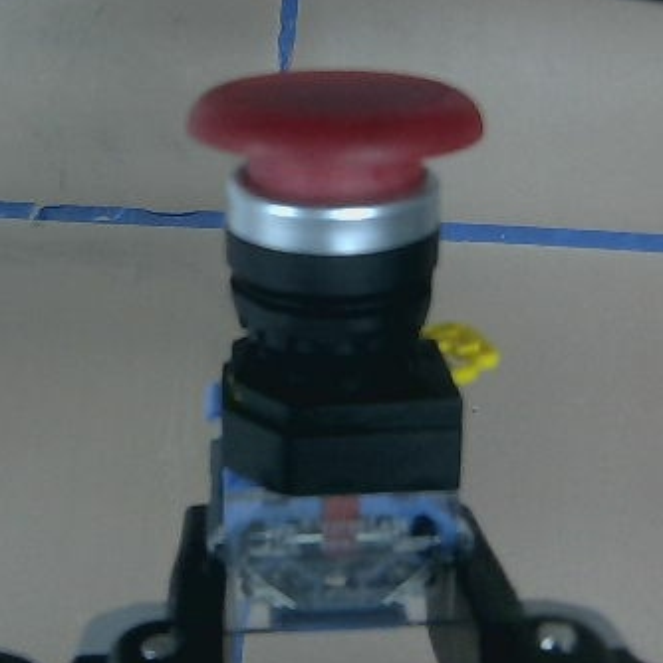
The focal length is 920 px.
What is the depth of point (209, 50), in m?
0.54
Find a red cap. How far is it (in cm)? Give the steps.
Location: (326, 137)
Edges: (195, 138), (479, 138)
Size in pixels = 479 - 195 = 284 px
Actual size ≈ 3.9 cm
Depth = focal length × actual size / size in pixels = 920 × 3.9 / 284 = 12.6 cm
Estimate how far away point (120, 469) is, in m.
0.46
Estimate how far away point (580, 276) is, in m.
0.47
